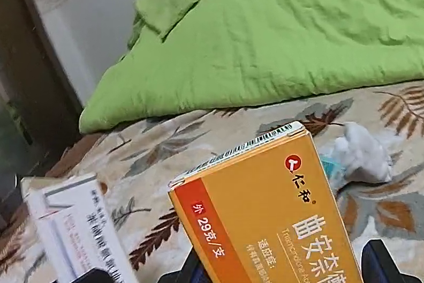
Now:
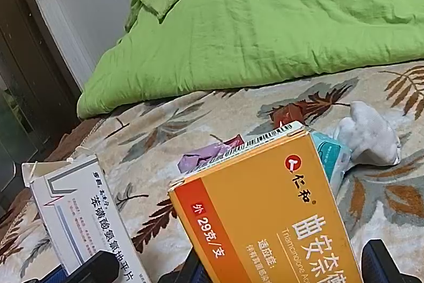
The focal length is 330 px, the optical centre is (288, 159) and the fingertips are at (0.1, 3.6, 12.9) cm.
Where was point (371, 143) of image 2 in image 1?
[363, 161]
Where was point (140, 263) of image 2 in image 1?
[137, 281]
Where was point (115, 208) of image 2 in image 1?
[113, 225]
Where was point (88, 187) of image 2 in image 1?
[84, 204]
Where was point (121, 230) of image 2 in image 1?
[118, 249]
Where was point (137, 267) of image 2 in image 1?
out of view
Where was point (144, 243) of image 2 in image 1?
[146, 254]
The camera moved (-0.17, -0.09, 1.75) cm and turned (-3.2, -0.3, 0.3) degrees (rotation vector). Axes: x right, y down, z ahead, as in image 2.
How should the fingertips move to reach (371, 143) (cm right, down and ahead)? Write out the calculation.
Same point in image 1: (363, 161)
Lens distortion: small
Corrected for the turn = (363, 161) rotated by (3.2, 0.3, -0.3) degrees = (365, 142)
Disparity in x = 365 - 371 = -6 px, too small to triangulate
Estimated depth ≈ 28.4 cm
Right of the camera ≈ 7.3 cm
Down from the camera ≈ -1.4 cm
From the fingertips = (right, down, depth) - fingertips = (7.3, -1.4, 28.4) - (0.1, 3.6, 12.9) = (7.2, -5.0, 15.5) cm
Between the fingers? no
